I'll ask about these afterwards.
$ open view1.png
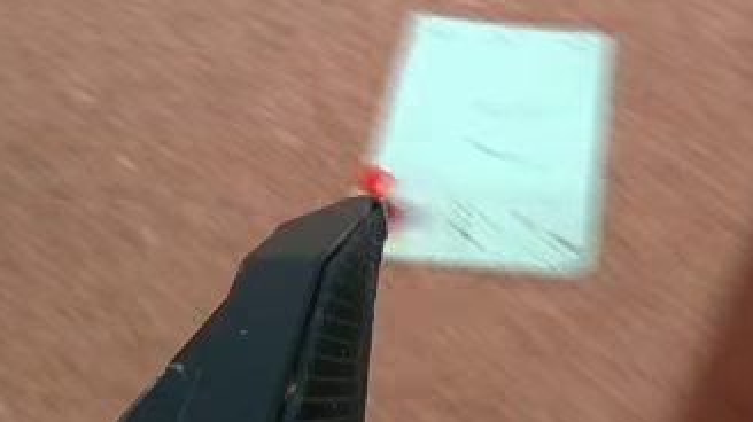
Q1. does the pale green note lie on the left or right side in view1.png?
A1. right

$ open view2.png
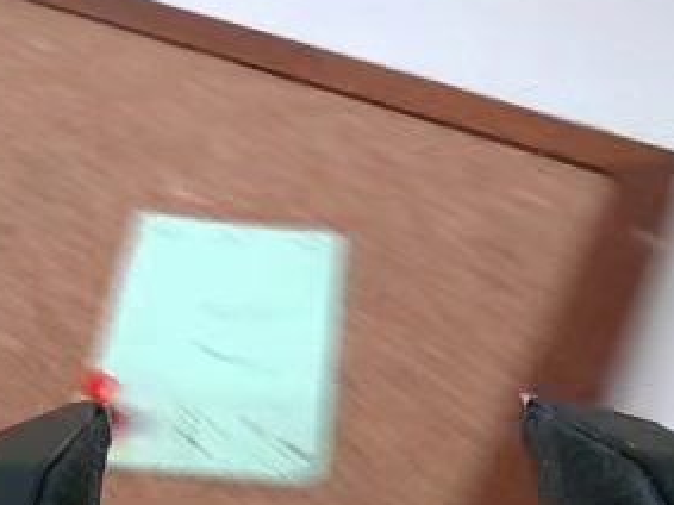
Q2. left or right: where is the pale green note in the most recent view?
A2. left

